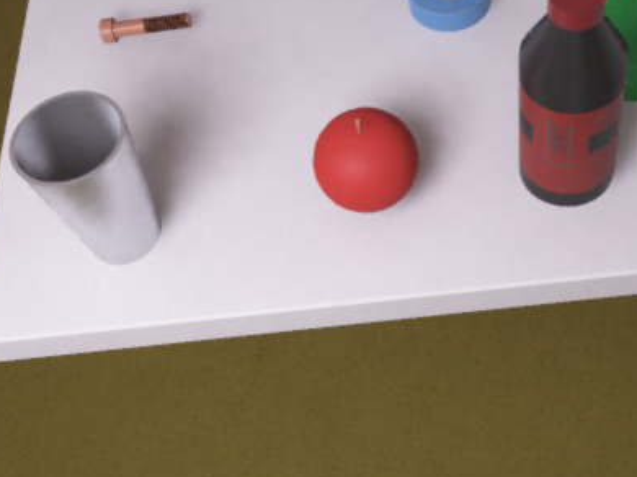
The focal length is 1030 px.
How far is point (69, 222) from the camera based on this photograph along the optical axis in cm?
61.9

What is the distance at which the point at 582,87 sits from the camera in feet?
1.77

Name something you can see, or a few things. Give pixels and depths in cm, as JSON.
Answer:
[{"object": "cup", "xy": [98, 196], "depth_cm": 59.1}]

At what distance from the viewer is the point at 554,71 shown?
21.22 inches

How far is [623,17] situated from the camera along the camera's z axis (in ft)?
2.16

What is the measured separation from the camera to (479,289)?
0.62 meters

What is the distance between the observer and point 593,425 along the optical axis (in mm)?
1508

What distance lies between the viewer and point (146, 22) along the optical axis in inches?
29.77
